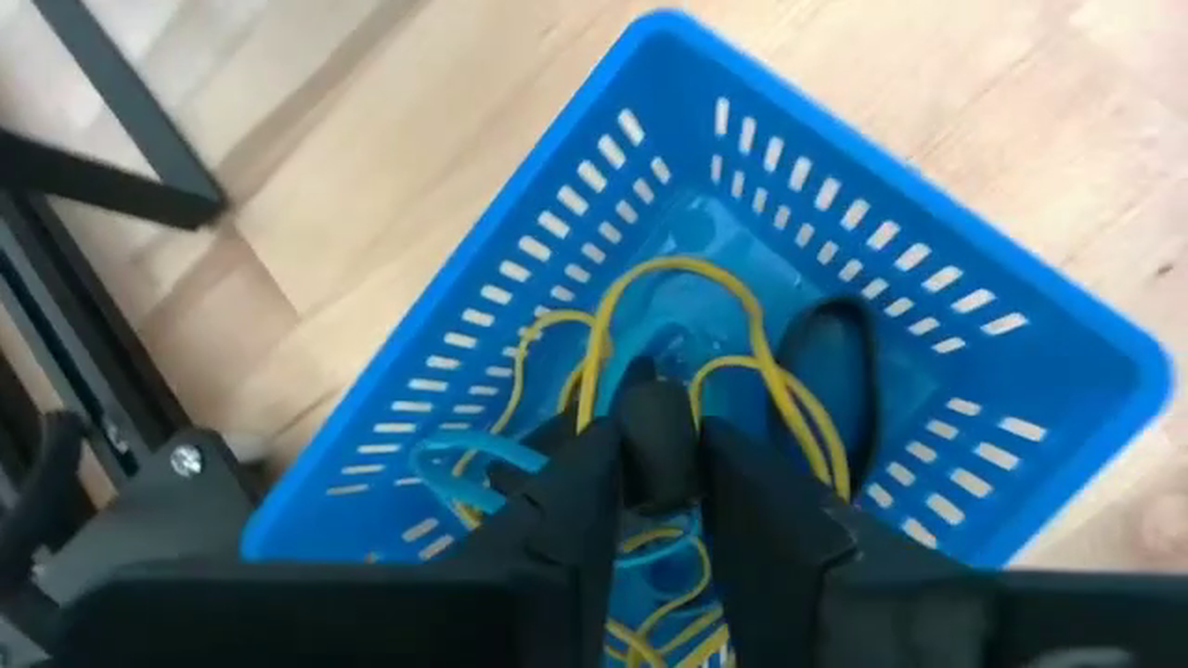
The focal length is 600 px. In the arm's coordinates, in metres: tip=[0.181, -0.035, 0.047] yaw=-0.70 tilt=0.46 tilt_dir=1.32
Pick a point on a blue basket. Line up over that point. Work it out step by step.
Blue basket: at (1040, 318)
Where the gripper would land: (654, 444)
Gap right in the picture ≈ 0.066 m
Gap up in the picture ≈ 0.022 m
Picture right, in the arm's axes = (cos(yaw), sin(yaw)) = (cos(-0.70), sin(-0.70)) = (0.765, -0.644)
Picture up, in the arm's axes = (-sin(yaw), cos(yaw)) = (0.644, 0.765)
Move = gap right * picture right + gap up * picture up = 0.066 * (0.765, -0.644) + 0.022 * (0.644, 0.765) = (0.065, -0.026) m
Goal = tip + move = (0.181, -0.035) + (0.065, -0.026) = (0.246, -0.061) m
Length of the move = sqrt(0.065^2 + (-0.026)^2) = 0.070 m
Lined up before moving (within 0.02 m)? 0.070 >= 0.02, so no
